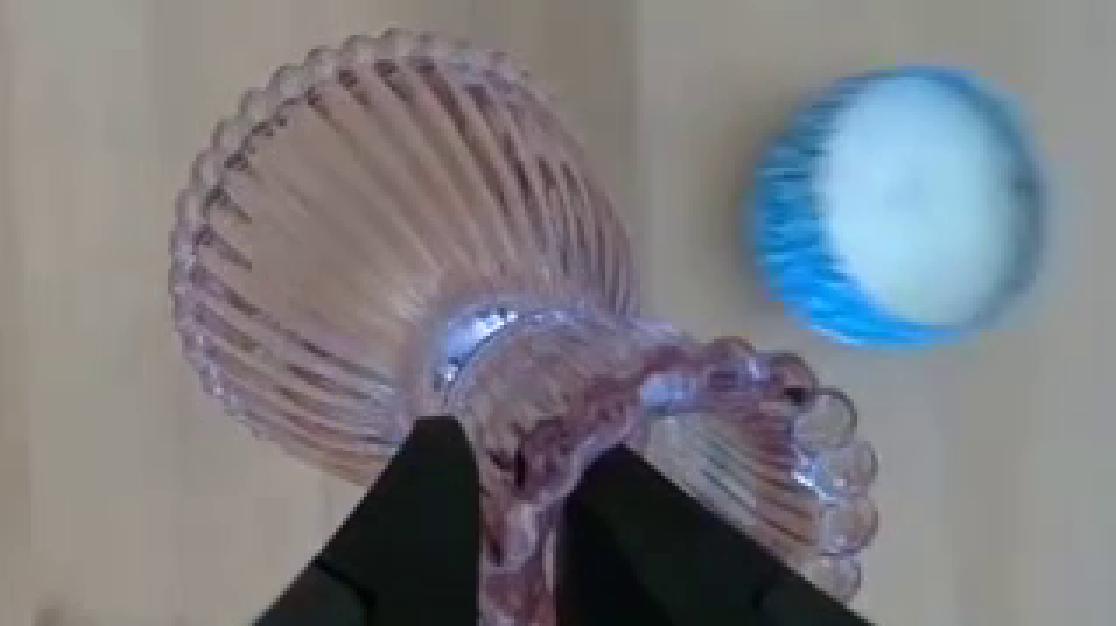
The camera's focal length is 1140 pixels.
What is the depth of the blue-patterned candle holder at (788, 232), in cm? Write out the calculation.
True size ≈ 6.6 cm
Opposite edges: (750, 206), (1044, 206)
Size in the image = 1044 - 750 = 294 px
Distance from the camera = focal length × true size / size in the image = 1140 × 6.6 / 294 = 25.6 cm
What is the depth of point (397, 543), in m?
0.079
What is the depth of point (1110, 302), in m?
0.297
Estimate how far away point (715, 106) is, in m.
0.273
